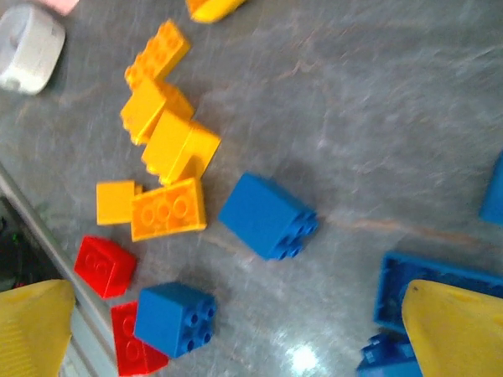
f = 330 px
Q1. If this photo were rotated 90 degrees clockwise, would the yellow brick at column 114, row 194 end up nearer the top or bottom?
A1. top

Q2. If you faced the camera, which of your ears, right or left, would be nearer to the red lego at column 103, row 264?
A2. right

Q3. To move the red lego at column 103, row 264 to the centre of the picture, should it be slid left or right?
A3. right

